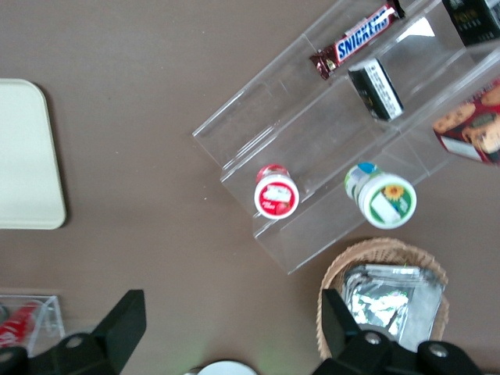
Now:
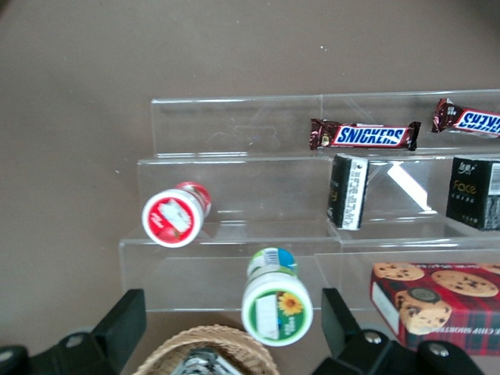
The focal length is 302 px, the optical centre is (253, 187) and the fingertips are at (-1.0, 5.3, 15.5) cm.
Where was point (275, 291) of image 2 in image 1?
[378, 191]
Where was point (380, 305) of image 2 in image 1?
[457, 149]
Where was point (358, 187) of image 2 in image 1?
[382, 83]
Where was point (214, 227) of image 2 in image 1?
[301, 185]
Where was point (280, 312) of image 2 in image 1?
[391, 201]
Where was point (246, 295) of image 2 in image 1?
[362, 207]
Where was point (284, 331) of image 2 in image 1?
[402, 210]
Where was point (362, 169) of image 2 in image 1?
[377, 68]
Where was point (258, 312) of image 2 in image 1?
[377, 210]
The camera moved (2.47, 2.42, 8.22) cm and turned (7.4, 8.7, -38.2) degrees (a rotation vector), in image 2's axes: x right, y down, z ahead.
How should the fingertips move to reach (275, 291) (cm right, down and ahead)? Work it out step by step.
Match in image 1: (378, 191)
Lens distortion: small, but the point shifts too little to triangulate reliably
Estimated depth ≈ 22.9 cm
Right of the camera = (x - centre x) × depth / focal length = (275 - 253) × 22.9 / 302 = 1.7 cm
Down from the camera = (y - centre y) × depth / focal length = (291 - 187) × 22.9 / 302 = 7.9 cm
From the fingertips = (right, down, depth) - fingertips = (1.7, 7.9, 22.9) - (-1.0, 5.3, 15.5) = (2.7, 2.6, 7.4) cm
Would the fingertips close on that exact spot? no
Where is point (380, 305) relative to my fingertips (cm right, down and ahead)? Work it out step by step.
Match in image 1: (457, 149)
Lens distortion: small
With the camera's turn undone = (457, 149) rotated by (-7.4, -8.7, 38.2) degrees = (371, 298)
Shift in x = 371 - 380 = -9 px, too small to triangulate
Estimated depth ≈ 28.1 cm
Right of the camera ≈ 12.0 cm
Down from the camera ≈ 11.1 cm
From the fingertips = (right, down, depth) - fingertips = (12.0, 11.1, 28.1) - (-1.0, 5.3, 15.5) = (13.0, 5.8, 12.6) cm
Would the fingertips close on that exact spot? no
